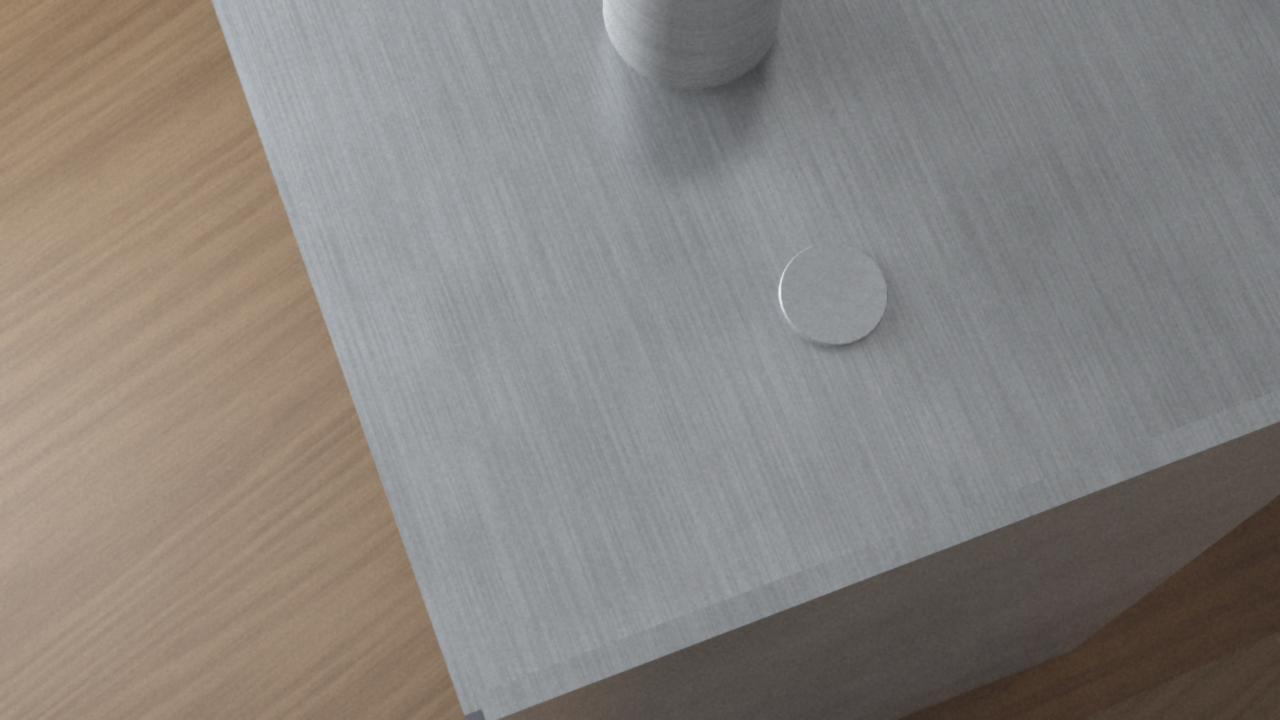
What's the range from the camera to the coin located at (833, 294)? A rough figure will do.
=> around 39 centimeters
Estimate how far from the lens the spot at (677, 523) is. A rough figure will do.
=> around 38 centimeters
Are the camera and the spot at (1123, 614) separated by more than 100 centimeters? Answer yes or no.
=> no
